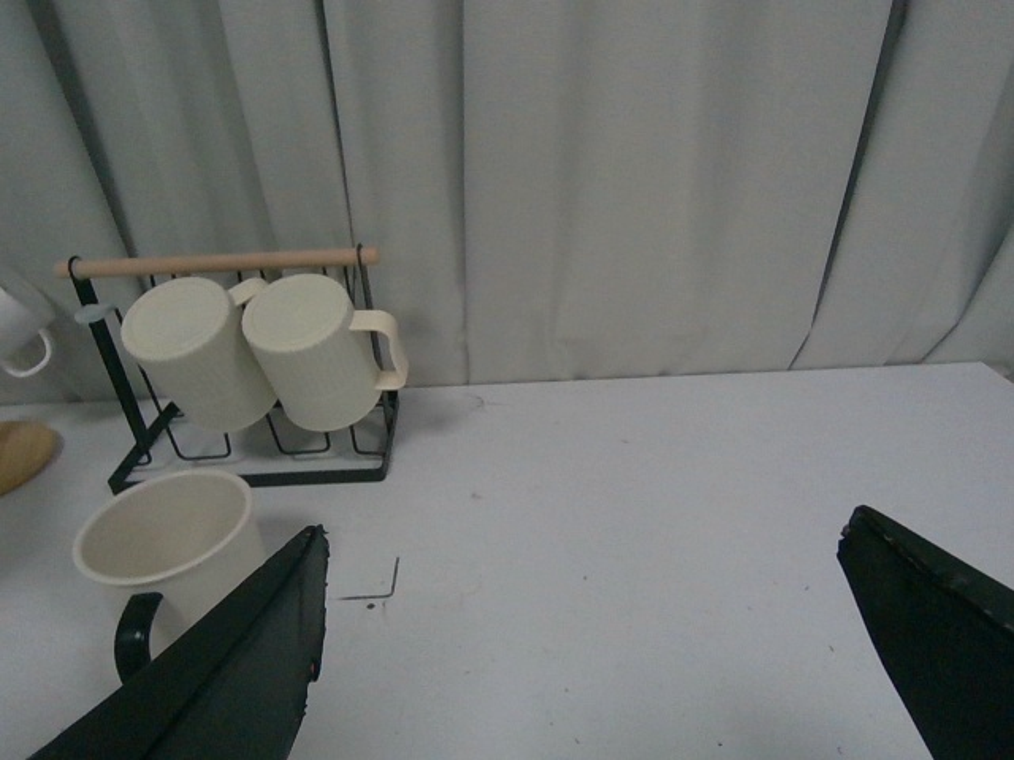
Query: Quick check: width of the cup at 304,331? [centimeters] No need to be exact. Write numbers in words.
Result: Nine centimetres.
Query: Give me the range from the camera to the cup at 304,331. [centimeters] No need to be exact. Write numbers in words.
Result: Forty-two centimetres.
